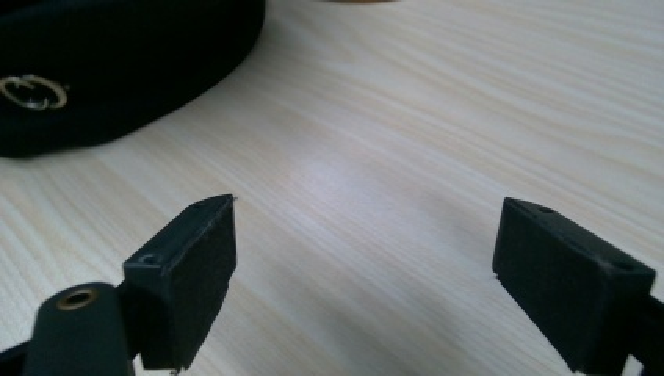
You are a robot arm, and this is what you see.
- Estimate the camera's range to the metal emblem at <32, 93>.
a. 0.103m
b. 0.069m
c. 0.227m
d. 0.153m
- d.
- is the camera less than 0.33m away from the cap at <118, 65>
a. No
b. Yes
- b.
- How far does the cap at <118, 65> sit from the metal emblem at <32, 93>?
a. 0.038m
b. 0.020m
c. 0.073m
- a.
